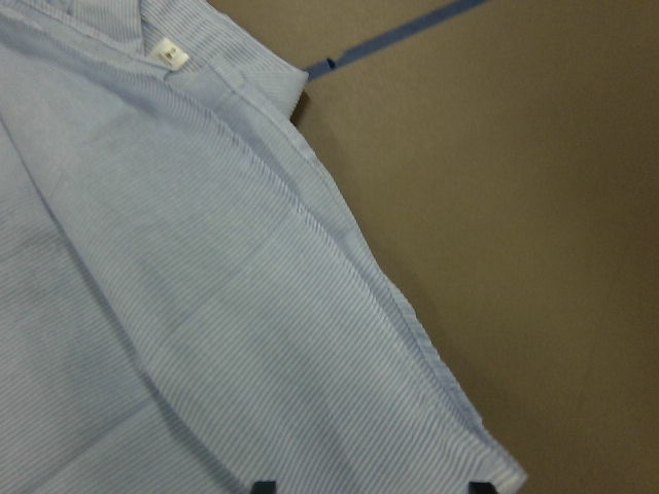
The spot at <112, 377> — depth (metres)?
0.241
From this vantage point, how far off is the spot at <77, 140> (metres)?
0.259
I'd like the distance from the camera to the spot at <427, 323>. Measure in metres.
0.250
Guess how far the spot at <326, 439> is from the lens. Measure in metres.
0.211
